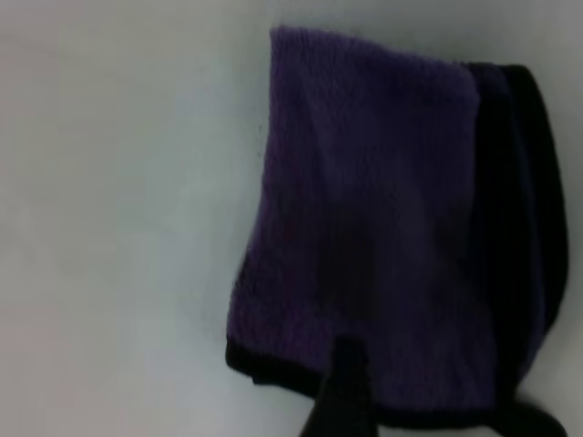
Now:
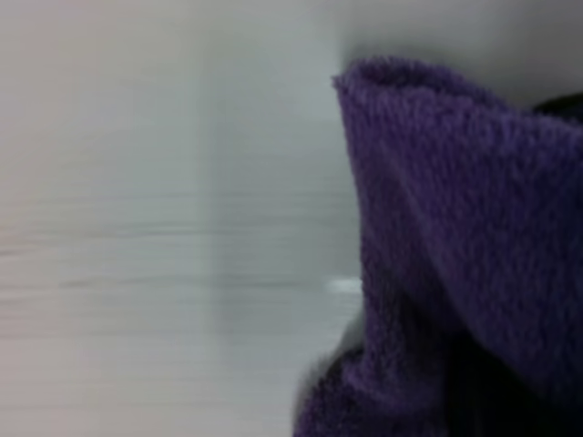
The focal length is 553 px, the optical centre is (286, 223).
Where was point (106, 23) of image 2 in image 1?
out of view
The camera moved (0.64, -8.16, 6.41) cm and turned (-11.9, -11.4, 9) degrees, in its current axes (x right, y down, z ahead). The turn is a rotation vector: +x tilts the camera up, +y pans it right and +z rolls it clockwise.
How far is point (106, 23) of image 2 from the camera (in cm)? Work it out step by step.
Match in image 1: out of view, so can't triangulate
Depth by eye: about 11.4 cm
